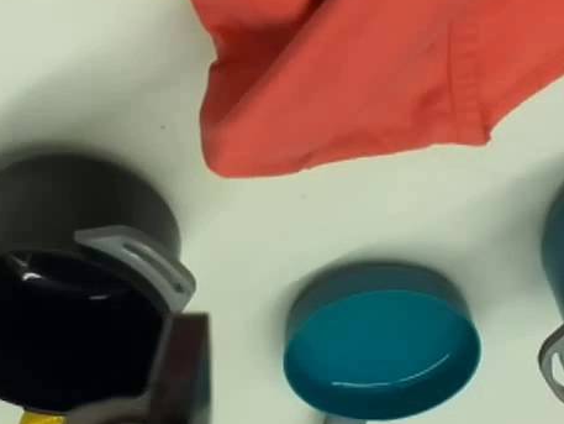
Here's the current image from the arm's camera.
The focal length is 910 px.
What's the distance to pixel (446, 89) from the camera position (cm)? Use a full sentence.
Pixel (446, 89) has a depth from the camera of 43.7 cm.

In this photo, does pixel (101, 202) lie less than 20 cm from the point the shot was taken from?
nope

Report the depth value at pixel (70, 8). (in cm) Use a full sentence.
Pixel (70, 8) sits 41.5 cm from the camera.

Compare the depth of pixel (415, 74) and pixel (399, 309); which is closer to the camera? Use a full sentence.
Comparing how far pixel (415, 74) and pixel (399, 309) are from the camera, the nearer is pixel (415, 74).

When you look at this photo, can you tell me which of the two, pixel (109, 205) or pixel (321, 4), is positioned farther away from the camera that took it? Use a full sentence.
Depth comparison of pixel (109, 205) and pixel (321, 4): the farther is pixel (109, 205).

